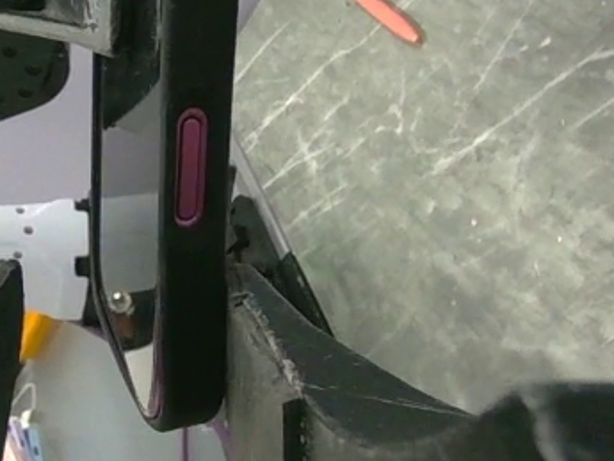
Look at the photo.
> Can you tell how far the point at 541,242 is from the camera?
Its depth is about 407 millimeters.
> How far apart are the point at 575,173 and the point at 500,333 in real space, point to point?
I get 86 millimeters.
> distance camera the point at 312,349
99 millimeters.
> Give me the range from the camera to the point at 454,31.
Somewhere near 493 millimeters.
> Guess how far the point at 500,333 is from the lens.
It's 413 millimeters away.
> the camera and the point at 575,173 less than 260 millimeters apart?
no
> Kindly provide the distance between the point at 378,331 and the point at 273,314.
It's about 371 millimeters.
